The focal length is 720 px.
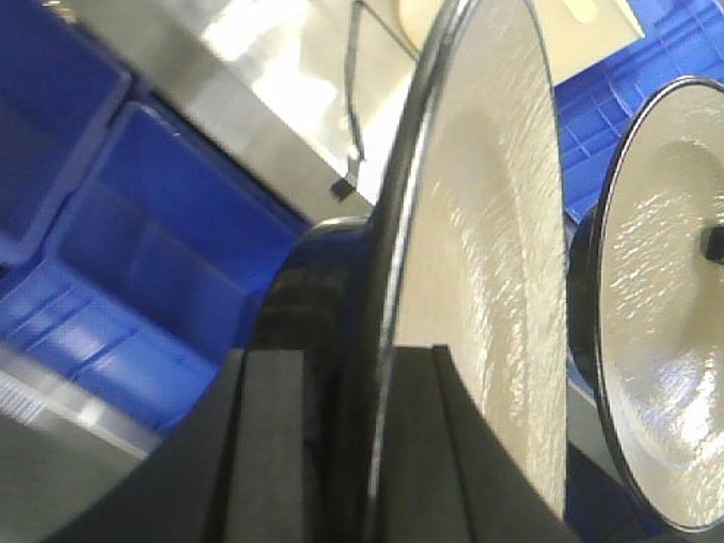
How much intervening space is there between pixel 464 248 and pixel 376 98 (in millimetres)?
617

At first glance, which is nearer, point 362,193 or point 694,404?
point 694,404

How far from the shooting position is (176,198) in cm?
106.2

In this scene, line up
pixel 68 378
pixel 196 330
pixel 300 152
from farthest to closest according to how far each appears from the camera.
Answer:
1. pixel 196 330
2. pixel 68 378
3. pixel 300 152

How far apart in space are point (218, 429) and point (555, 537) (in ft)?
0.134

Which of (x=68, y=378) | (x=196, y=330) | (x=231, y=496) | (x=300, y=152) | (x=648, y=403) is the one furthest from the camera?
(x=196, y=330)

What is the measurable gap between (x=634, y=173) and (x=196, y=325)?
0.799 metres

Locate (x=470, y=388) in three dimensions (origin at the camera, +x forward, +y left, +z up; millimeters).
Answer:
(221, -32, -35)

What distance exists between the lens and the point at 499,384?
0.790ft

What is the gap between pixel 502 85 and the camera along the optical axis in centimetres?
19.9

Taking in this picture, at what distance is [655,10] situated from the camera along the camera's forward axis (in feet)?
3.332

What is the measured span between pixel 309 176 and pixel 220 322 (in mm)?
556

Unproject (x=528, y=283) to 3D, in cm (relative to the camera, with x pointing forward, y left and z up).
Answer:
(24.8, -5.6, -0.4)

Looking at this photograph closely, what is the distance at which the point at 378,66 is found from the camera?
0.838 meters

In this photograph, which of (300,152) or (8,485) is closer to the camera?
(300,152)

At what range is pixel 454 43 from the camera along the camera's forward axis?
4.69 inches

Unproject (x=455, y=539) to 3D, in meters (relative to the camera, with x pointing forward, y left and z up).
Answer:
(0.078, -0.010, -0.028)

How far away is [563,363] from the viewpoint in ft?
0.886

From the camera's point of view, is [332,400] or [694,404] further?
[694,404]

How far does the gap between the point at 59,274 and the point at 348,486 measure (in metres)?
0.737

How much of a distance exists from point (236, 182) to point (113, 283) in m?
0.226

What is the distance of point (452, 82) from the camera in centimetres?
16.8

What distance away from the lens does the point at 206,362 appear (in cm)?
85.1
